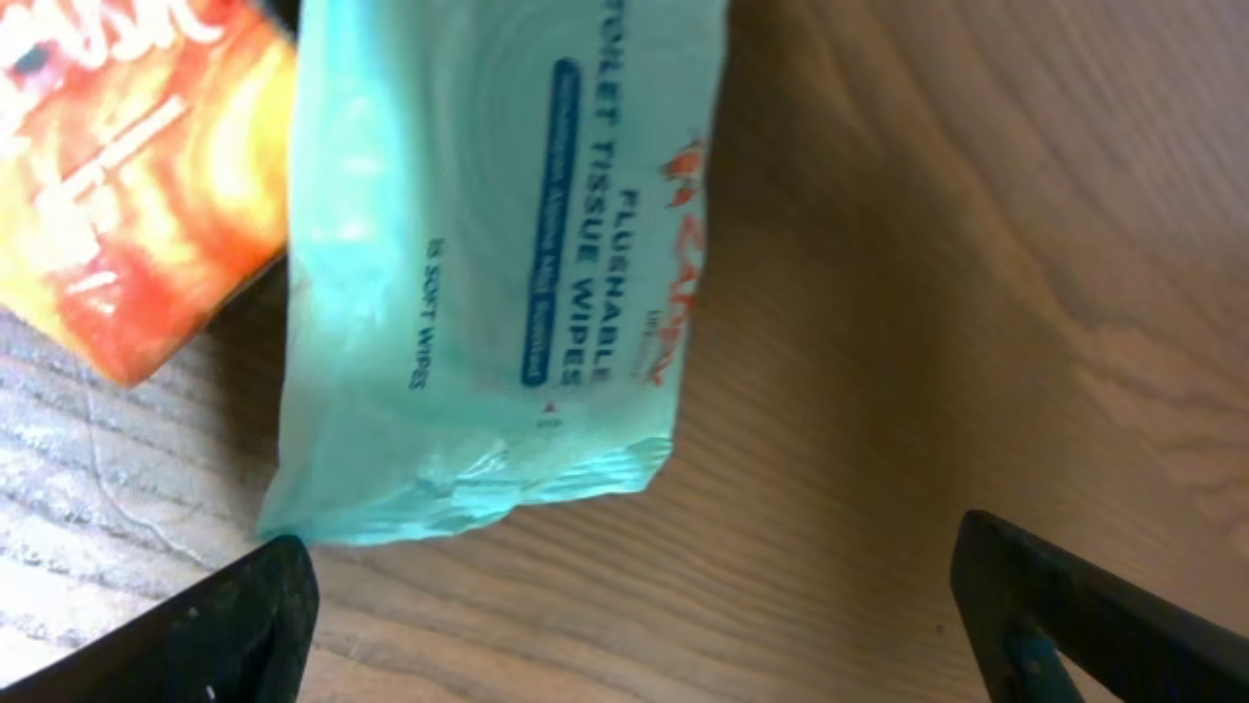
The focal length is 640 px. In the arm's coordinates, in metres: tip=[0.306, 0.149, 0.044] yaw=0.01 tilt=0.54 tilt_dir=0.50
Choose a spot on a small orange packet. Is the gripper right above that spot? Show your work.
Small orange packet: at (145, 81)
Spot straight below the gripper: (505, 465)
Gap right in the picture ~ -0.055 m
Gap up in the picture ~ 0.072 m
Picture right, in the arm's axes = (cos(yaw), sin(yaw)) = (cos(0.01), sin(0.01)) = (1.000, 0.010)
Picture up, in the arm's axes = (-sin(yaw), cos(yaw)) = (-0.010, 1.000)
Move = gap right * picture right + gap up * picture up = -0.055 * (1.000, 0.010) + 0.072 * (-0.010, 1.000) = (-0.056, 0.071) m
Target = tip + move = (0.306, 0.149) + (-0.056, 0.071) = (0.250, 0.220) m
Length of the move = sqrt((-0.056)**2 + 0.071**2) = 0.090 m
Lined up (within 0.02 m)? 0.090 >= 0.02, so no
